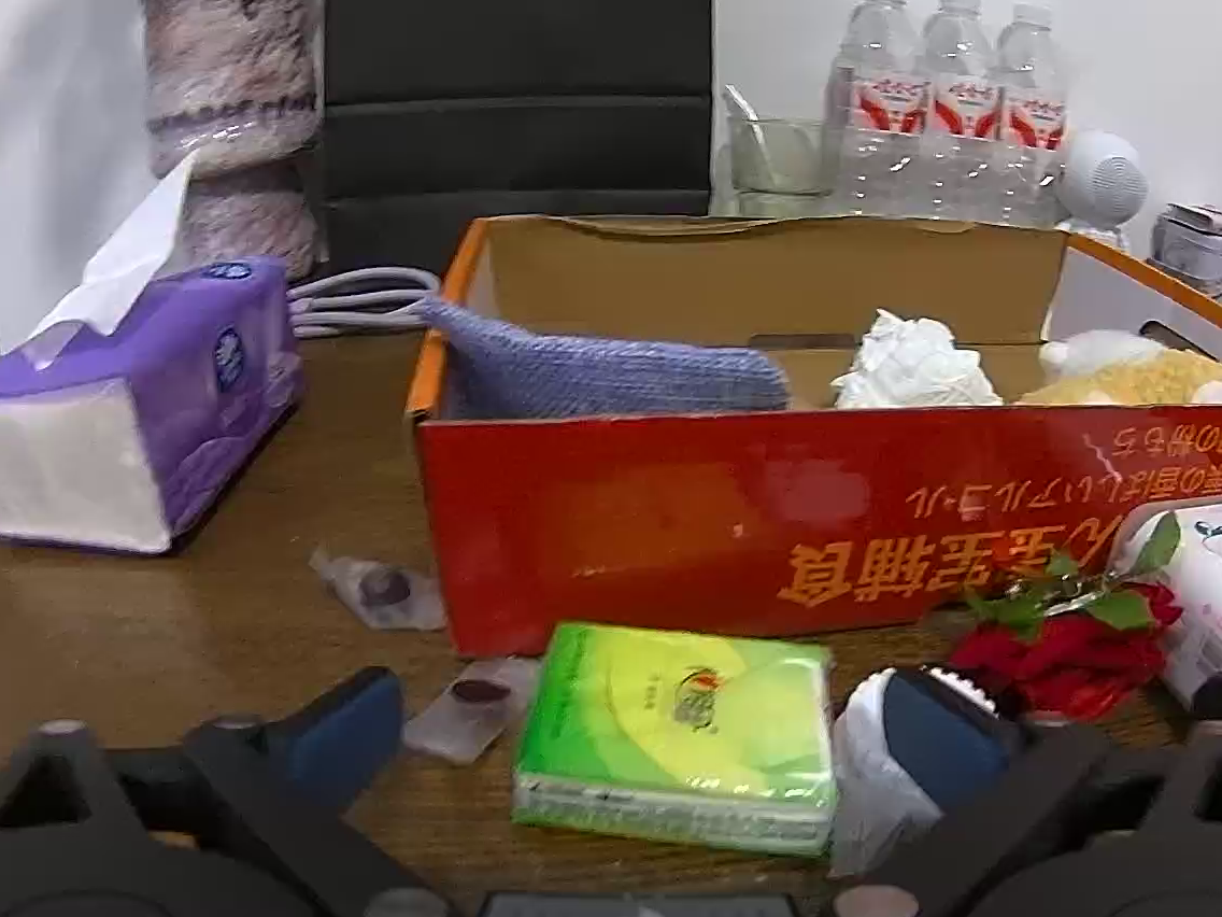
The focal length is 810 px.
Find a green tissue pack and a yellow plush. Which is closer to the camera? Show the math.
Green tissue pack: at (678, 738), depth: about 16.0 cm
Yellow plush: at (1144, 381), depth: about 23.2 cm
Comparison: 16.0 < 23.2
Closer to the camera: green tissue pack
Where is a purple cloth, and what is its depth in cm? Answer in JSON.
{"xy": [606, 376], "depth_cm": 18.1}
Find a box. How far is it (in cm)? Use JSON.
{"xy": [756, 510], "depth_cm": 18.9}
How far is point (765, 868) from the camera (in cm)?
15.4
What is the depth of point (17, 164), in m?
0.54
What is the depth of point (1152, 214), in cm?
62.0
